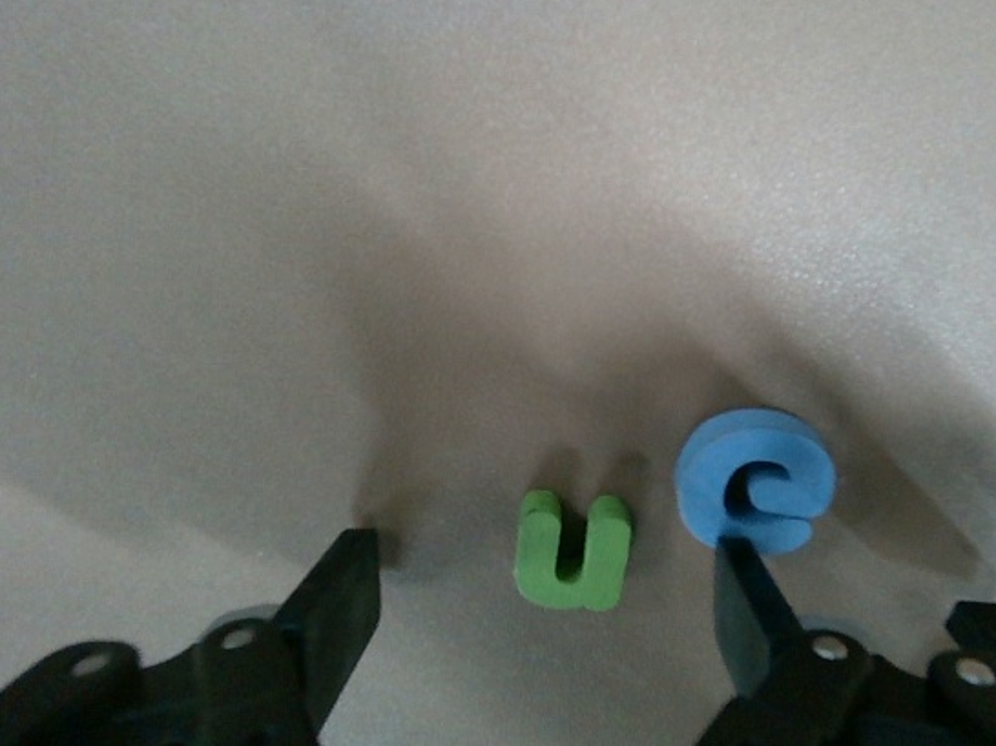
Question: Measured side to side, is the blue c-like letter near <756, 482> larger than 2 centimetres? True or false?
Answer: True

